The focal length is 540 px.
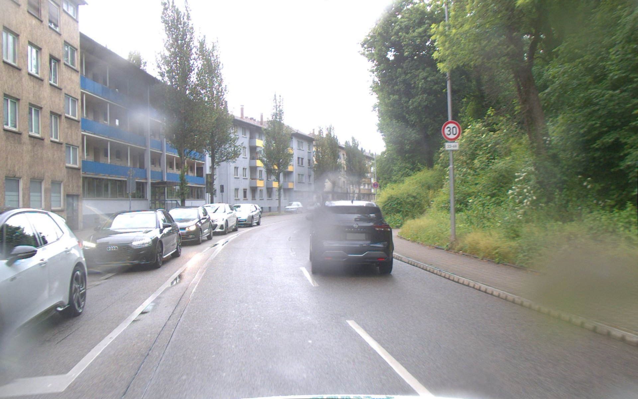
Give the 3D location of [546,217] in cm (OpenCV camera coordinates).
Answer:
(540, 50, 1307)

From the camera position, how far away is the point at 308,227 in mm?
10937

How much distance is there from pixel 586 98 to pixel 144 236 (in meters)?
12.9

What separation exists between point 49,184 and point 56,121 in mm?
3415

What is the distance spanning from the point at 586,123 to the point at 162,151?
41428 millimetres

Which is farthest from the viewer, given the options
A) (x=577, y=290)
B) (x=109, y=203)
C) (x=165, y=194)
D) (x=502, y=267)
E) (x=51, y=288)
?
(x=165, y=194)

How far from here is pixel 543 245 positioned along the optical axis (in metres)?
10.9

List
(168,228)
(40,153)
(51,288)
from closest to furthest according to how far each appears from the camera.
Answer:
(51,288) → (168,228) → (40,153)

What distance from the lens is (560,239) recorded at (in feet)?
37.8

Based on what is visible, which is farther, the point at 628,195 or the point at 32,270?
the point at 628,195

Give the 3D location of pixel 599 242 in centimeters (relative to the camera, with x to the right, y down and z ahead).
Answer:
(542, 86, 1058)

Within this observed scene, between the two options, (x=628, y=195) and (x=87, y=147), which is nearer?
(x=628, y=195)

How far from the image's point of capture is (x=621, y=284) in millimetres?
8699

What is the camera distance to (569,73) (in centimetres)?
1592

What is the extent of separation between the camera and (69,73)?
29.9 meters

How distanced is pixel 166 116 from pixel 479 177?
25448 mm

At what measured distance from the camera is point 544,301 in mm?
8094

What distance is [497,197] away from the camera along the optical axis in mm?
21777

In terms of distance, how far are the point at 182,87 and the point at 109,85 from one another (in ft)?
23.5

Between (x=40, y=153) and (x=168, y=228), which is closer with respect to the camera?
(x=168, y=228)

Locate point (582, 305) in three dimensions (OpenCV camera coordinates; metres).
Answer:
(3.69, 1.48, 7.65)

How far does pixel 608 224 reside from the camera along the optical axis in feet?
39.7

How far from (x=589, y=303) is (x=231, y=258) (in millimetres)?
10376
